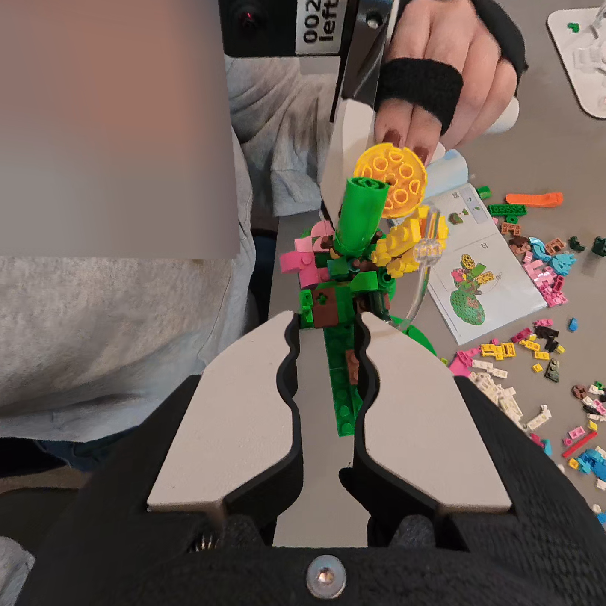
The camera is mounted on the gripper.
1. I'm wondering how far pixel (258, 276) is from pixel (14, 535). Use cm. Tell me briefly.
I get 42.7 centimetres.
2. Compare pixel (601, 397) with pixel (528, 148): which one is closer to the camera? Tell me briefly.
Pixel (601, 397), I think.
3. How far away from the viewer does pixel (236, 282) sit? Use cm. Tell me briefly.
Maybe 39.8 centimetres.
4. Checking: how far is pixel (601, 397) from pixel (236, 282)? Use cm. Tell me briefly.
About 43.2 centimetres apart.
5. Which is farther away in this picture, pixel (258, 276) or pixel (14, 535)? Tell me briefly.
Farther: pixel (258, 276)
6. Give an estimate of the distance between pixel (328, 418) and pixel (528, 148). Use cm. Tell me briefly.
That's roughly 47.2 centimetres.
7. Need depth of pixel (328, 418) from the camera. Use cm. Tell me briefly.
It's 36.9 centimetres away.
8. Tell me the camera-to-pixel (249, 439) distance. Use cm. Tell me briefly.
Looks like 7.4 centimetres.
